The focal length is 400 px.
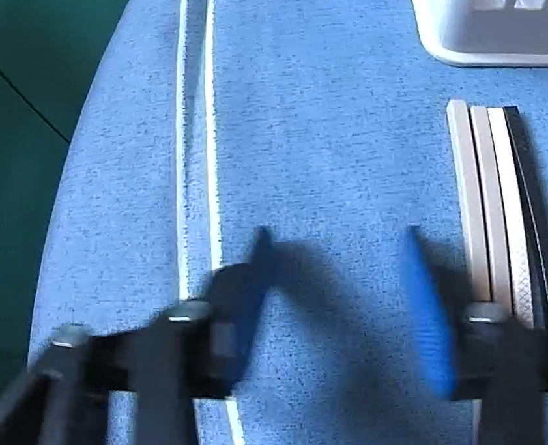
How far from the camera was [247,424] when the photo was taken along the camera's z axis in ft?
0.37

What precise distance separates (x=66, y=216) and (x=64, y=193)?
0.01m

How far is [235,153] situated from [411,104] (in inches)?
2.65

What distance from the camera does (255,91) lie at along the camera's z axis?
0.489 ft

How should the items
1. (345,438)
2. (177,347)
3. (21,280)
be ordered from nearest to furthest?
(177,347) < (345,438) < (21,280)

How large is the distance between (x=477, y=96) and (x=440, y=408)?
11.5 cm

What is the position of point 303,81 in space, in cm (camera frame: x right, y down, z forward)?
(1.1, -5.4, 14.8)

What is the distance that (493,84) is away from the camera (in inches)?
5.36

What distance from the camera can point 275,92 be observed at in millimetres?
148

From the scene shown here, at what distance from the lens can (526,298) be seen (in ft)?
0.35

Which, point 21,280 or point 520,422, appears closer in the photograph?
point 520,422

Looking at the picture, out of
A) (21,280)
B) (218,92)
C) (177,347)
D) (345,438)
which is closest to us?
(177,347)

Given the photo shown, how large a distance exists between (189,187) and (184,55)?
0.06 metres

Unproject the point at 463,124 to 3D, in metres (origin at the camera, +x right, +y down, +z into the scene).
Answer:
(0.068, -0.034, 0.129)

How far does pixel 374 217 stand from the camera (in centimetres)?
12.6

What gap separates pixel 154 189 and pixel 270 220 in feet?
0.15

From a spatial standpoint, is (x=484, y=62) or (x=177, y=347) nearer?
(x=177, y=347)

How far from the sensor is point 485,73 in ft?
0.45

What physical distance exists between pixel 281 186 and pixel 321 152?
0.02 meters

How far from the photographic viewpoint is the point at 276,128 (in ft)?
0.47

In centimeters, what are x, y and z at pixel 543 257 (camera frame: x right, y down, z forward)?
(8.7, 1.6, 11.0)

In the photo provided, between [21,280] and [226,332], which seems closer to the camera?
[226,332]

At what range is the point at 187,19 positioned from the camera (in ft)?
0.55
